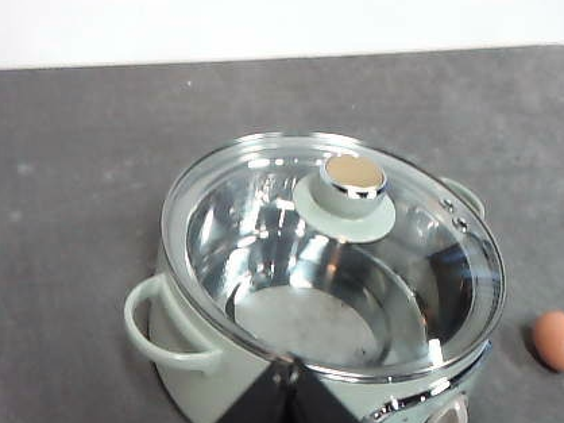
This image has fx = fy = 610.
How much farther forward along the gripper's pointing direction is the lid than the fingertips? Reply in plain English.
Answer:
About 35.8 cm along the axis.
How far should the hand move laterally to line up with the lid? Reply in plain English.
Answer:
Close to 7.1 cm to the right.
